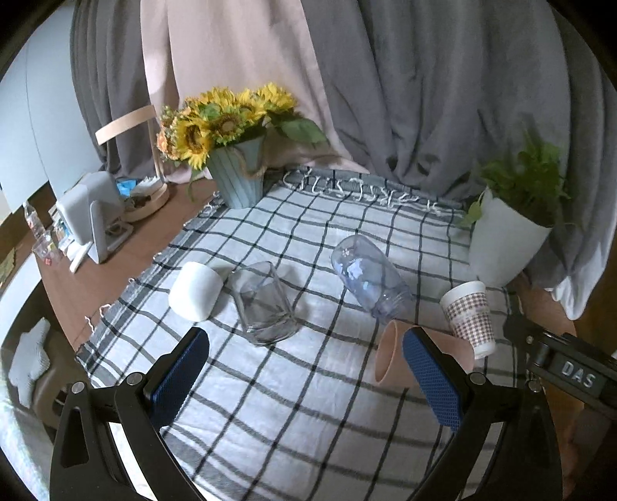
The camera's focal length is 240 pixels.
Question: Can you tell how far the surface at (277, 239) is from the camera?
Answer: Roughly 43.5 cm.

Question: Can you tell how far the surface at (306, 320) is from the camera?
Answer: Roughly 31.2 cm.

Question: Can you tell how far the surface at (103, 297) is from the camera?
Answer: Roughly 34.6 cm.

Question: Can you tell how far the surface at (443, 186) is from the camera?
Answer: Roughly 42.2 cm.

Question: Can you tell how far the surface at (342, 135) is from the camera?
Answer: Roughly 51.8 cm.

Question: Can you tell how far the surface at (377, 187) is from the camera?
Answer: Roughly 49.9 cm.

